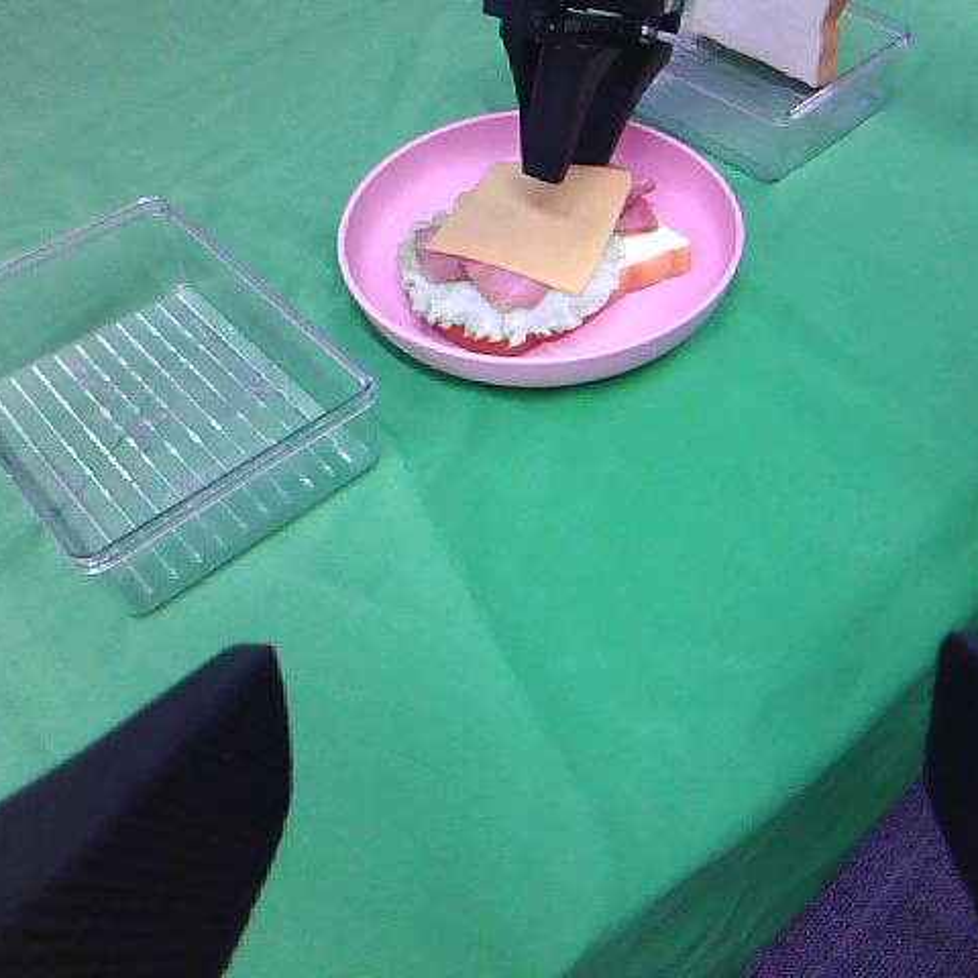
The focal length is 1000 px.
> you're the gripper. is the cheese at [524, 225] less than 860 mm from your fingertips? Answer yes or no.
yes
